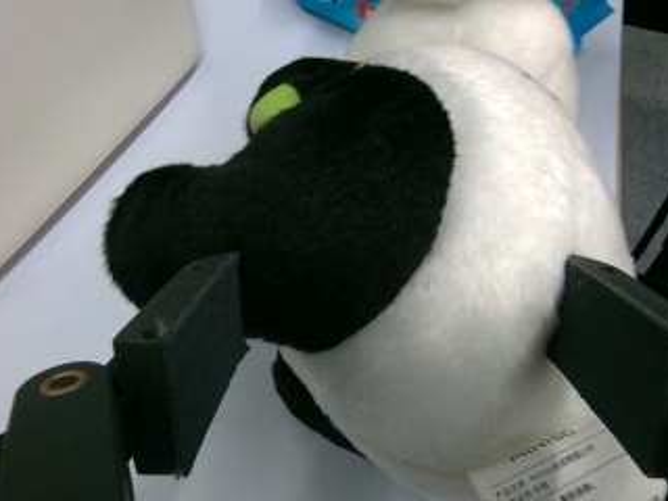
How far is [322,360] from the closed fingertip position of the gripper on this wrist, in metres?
0.027

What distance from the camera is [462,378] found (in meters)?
0.107

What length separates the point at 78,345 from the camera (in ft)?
0.744

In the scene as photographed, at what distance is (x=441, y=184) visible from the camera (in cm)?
10.6

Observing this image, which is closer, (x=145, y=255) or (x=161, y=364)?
(x=161, y=364)

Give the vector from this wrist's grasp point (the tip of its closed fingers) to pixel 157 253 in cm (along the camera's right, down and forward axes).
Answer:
(-6.0, -0.7, 0.6)

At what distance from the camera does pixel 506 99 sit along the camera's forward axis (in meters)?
0.118

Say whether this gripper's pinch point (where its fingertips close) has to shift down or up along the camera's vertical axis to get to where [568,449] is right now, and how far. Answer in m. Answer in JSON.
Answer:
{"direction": "down", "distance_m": 0.037}

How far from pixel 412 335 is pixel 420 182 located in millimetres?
36

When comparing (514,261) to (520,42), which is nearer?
(514,261)

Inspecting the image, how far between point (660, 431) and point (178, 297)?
7.8cm

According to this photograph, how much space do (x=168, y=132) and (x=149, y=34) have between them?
5.8 centimetres

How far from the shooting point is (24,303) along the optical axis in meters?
0.238

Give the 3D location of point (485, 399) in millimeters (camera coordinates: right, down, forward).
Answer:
(37, 36, 109)

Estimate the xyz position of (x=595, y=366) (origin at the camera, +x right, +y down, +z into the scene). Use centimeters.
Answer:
(4.8, 2.1, 8.1)

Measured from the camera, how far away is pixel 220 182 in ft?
0.384

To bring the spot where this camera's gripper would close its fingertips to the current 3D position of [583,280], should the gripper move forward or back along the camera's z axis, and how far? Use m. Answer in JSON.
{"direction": "back", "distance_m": 0.027}

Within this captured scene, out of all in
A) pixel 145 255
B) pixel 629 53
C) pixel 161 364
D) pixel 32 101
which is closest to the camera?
pixel 161 364

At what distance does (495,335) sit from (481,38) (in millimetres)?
108

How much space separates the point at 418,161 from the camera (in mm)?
107

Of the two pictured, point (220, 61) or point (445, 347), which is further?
point (220, 61)

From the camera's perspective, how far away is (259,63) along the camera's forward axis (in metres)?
0.333

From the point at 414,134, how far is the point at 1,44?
0.188m

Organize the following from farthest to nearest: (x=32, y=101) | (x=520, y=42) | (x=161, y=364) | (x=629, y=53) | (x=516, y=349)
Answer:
(x=629, y=53)
(x=32, y=101)
(x=520, y=42)
(x=516, y=349)
(x=161, y=364)

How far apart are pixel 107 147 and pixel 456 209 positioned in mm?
239

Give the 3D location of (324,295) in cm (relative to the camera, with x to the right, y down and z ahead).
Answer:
(-0.2, 1.0, 10.5)

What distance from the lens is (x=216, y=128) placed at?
301mm
